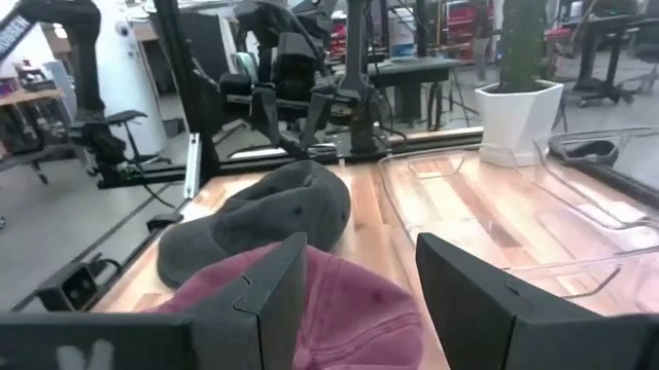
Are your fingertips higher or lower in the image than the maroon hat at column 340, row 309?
higher

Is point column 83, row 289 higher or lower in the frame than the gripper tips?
lower

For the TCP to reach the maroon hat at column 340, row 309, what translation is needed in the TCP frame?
0.3cm to the left, 13.2cm down and 12.1cm forward

